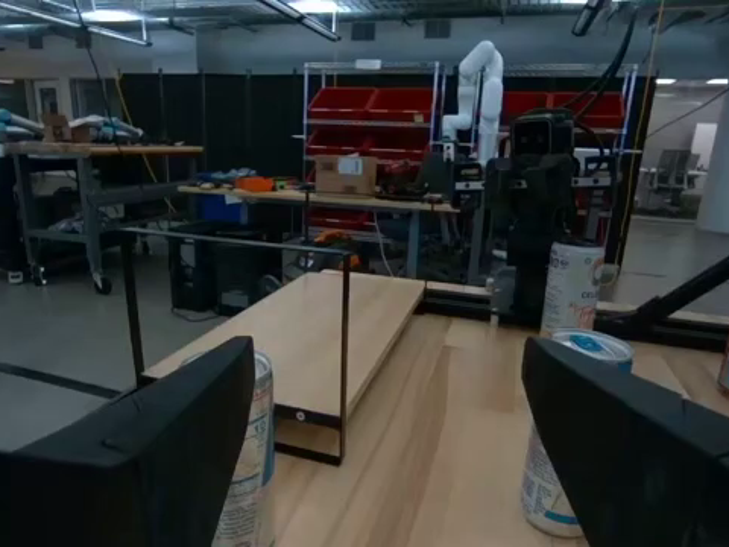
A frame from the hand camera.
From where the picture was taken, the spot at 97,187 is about 339.6 centimeters away.
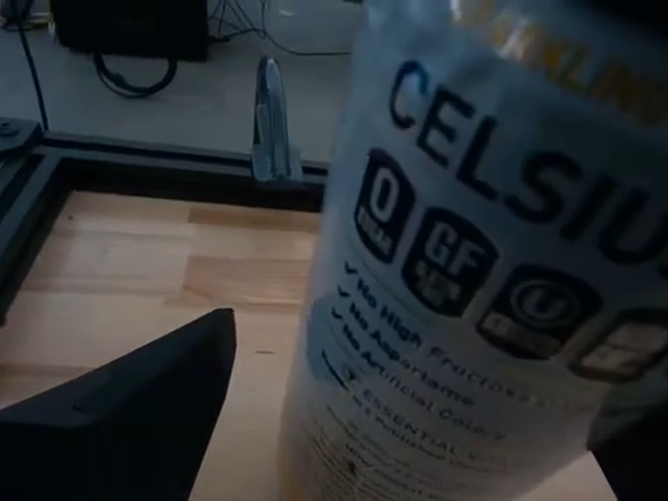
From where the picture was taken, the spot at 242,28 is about 230.9 centimeters away.
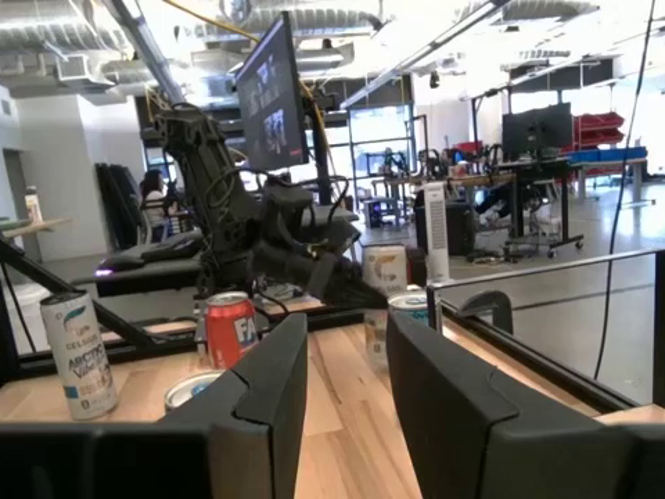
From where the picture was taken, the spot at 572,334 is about 274.0 centimeters away.
